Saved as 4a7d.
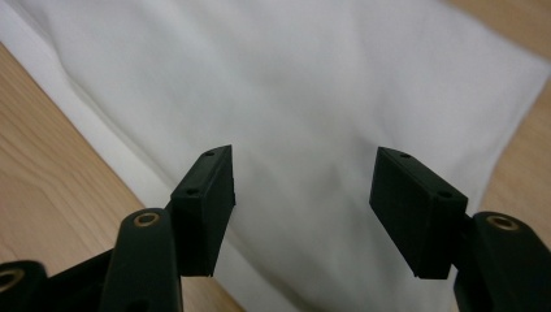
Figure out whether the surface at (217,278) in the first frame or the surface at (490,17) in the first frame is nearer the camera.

The surface at (217,278) in the first frame

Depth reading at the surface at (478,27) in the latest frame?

16.4 centimeters

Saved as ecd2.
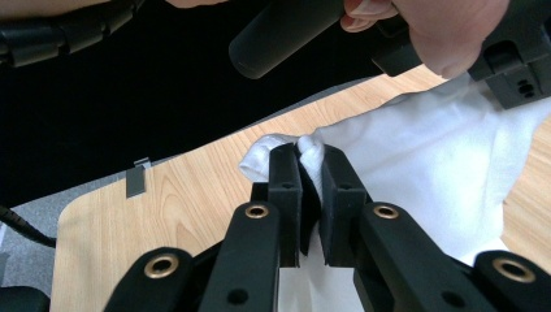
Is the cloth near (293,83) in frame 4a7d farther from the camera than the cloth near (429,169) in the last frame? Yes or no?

Yes

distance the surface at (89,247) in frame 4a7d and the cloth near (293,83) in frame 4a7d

11.6 centimeters

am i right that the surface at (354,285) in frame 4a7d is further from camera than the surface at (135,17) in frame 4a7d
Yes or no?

No

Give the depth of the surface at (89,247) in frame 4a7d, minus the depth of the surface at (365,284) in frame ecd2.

4.5 centimeters

